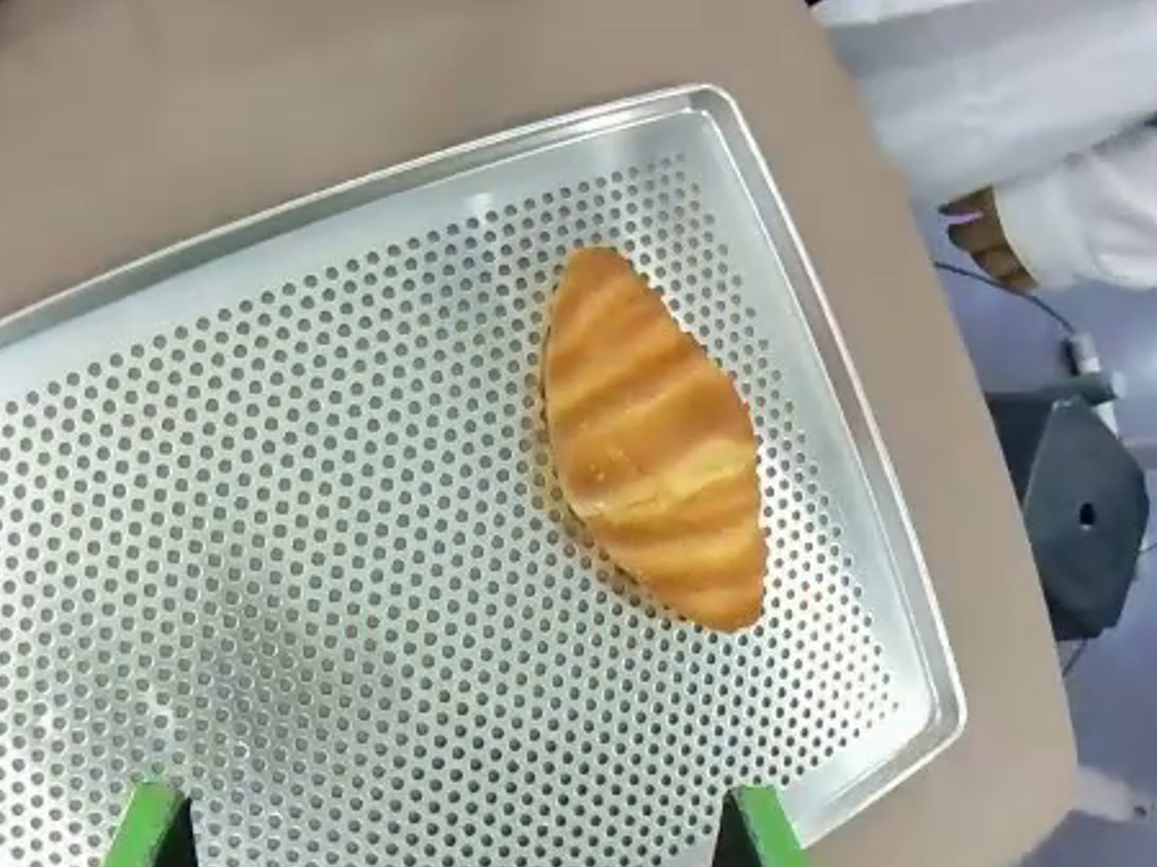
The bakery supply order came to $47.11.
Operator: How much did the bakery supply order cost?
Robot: The bakery supply order cost $47.11.
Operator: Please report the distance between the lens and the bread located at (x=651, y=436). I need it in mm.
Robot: around 301 millimetres
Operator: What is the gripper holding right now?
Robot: Nothing, it's empty.
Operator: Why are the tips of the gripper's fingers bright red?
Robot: They aren't red; the tips of the gripper's fingers are bright green.
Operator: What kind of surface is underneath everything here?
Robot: It's a plain brownish-beige tabletop with a rounded corner.
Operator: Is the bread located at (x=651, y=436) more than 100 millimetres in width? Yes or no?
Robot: no
